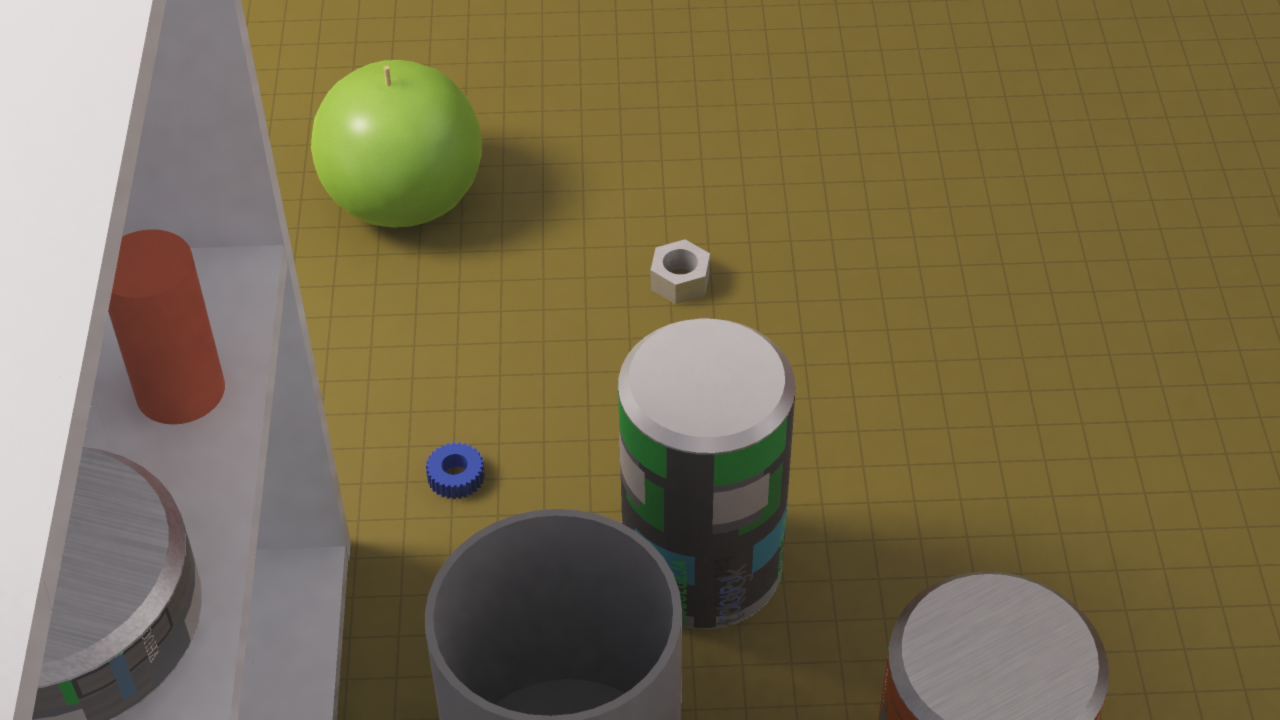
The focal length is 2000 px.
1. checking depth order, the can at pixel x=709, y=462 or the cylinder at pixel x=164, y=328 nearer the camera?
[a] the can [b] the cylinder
b
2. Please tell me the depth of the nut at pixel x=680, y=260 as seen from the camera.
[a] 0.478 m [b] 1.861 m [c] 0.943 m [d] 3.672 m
c
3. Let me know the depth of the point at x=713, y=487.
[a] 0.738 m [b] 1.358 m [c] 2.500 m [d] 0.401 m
a
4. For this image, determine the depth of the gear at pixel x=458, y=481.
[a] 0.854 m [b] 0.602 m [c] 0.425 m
a
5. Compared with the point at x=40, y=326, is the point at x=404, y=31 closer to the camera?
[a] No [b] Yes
a
